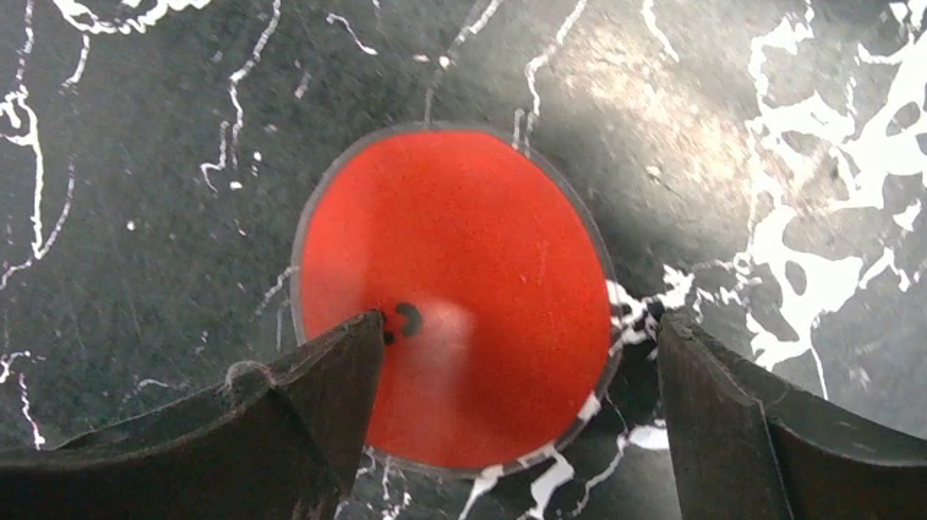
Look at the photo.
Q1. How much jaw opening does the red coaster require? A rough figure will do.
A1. 78 millimeters.

